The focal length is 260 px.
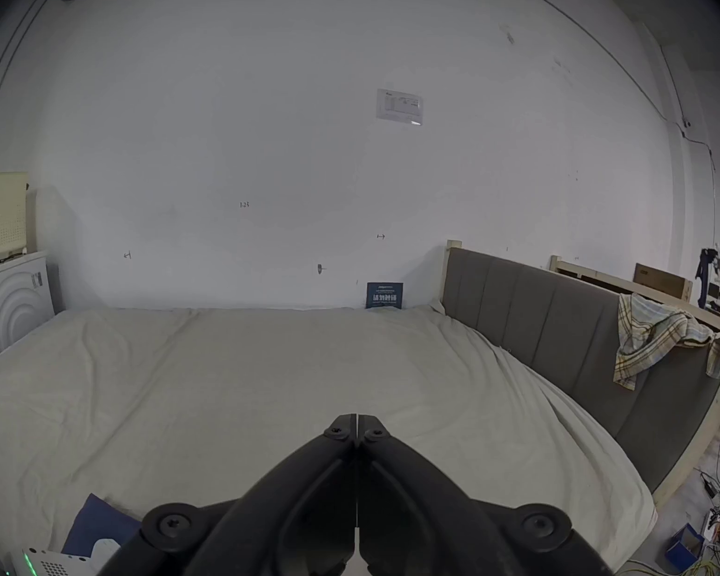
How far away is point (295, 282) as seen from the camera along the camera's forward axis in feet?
3.84

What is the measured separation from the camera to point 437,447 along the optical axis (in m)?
0.41

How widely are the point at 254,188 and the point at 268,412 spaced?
922 mm

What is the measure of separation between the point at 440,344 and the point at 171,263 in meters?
1.19

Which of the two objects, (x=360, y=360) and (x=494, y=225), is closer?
(x=360, y=360)

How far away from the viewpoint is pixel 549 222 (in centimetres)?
135.6

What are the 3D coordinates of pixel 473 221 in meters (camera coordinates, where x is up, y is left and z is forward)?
(0.347, -0.580, 1.262)

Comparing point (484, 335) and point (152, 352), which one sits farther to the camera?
point (484, 335)

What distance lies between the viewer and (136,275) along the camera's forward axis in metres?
0.99

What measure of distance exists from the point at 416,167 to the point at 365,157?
0.25 metres

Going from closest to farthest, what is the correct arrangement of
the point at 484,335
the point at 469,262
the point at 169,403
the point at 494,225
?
the point at 169,403 < the point at 484,335 < the point at 469,262 < the point at 494,225

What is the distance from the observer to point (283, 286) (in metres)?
1.16

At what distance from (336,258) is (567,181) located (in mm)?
1594

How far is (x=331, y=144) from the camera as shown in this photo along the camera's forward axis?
1056mm

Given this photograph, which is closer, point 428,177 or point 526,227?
point 428,177

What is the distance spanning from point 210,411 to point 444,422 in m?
0.49

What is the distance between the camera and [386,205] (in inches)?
45.94

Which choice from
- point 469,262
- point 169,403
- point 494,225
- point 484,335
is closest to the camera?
point 169,403

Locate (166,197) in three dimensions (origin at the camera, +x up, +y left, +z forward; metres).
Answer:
(0.429, 0.876, 0.955)

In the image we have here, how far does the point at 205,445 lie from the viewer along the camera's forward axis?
369 mm

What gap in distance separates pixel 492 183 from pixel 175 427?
1593 mm

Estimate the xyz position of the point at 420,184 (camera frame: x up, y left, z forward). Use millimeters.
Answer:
(491, -281, 1169)

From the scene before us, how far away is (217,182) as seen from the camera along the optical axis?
39.23 inches
